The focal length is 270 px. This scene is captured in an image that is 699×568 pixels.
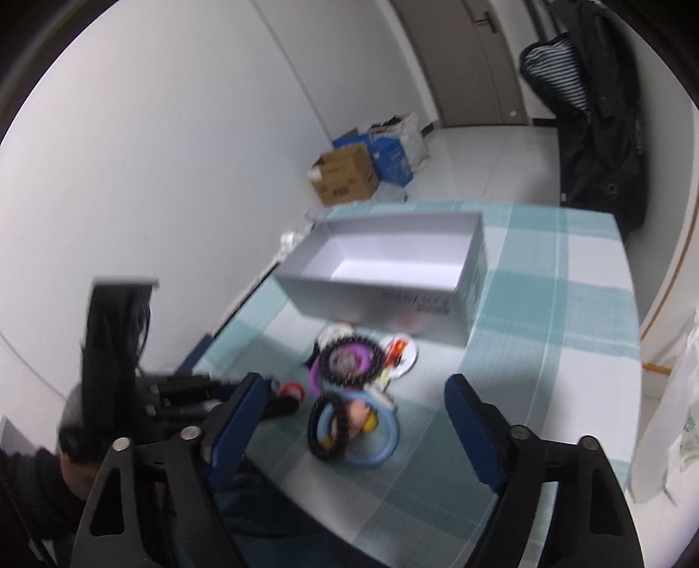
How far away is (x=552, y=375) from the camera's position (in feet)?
0.472

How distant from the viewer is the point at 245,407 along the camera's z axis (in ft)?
0.285

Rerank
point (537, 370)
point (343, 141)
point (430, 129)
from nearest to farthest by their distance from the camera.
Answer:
point (537, 370)
point (343, 141)
point (430, 129)

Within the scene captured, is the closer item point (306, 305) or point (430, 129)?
point (306, 305)

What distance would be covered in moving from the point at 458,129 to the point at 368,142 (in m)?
1.350

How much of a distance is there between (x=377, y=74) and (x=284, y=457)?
2.137m

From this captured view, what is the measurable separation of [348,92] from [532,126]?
60.26 inches

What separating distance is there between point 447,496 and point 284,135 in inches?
53.19

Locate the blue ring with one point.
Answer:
(385,441)

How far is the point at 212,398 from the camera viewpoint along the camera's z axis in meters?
0.181

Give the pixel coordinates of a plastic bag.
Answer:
(673,415)

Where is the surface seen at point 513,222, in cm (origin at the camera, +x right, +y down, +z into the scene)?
(18.3, -9.4, 26.6)

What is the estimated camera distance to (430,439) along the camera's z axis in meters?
0.154

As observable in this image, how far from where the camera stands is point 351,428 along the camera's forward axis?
167 mm

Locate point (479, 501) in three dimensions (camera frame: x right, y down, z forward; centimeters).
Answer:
(7.1, 11.5, 11.2)

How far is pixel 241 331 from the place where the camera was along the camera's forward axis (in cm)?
31.7

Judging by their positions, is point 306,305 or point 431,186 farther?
point 431,186

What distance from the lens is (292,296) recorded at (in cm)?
26.6

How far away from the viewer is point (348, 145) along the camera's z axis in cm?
121.6
